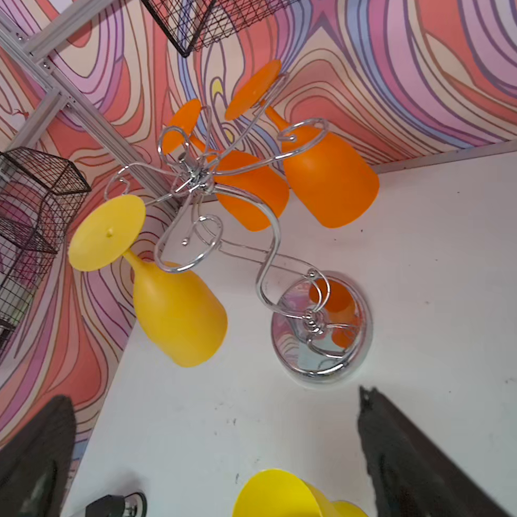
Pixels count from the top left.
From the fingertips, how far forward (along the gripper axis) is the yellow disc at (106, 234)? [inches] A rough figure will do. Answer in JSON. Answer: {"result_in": 8}
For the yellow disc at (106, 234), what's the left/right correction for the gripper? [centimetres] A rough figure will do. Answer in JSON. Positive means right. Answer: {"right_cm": -9}
